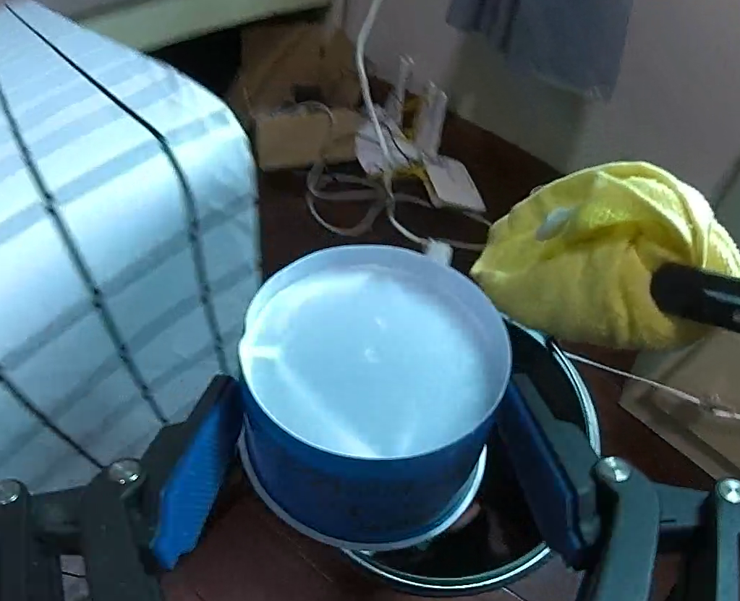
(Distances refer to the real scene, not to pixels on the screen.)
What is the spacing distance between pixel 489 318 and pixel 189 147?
11.6 cm

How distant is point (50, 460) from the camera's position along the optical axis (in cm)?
15.2

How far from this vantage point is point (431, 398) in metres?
0.097

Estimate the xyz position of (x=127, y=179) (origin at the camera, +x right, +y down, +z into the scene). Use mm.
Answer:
(-82, -39, 129)

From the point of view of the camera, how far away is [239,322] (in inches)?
8.78

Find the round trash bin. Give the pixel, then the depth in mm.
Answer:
(526,566), 233 mm

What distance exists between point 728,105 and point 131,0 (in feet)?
3.303

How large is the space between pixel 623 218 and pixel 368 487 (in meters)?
0.120

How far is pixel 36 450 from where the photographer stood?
141 mm

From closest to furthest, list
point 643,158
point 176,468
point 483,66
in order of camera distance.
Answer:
point 176,468
point 643,158
point 483,66

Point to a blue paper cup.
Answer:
[374,389]

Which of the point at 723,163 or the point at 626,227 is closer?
the point at 626,227

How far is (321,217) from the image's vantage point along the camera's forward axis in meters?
0.763

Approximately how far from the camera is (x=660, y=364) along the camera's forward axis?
0.503 m

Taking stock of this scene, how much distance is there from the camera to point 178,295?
172 millimetres

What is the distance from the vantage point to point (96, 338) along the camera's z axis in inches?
5.65

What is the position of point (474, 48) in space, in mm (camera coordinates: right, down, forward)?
(218, -515, 784)

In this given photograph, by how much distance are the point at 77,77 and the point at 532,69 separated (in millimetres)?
615

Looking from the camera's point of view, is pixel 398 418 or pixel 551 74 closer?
pixel 398 418
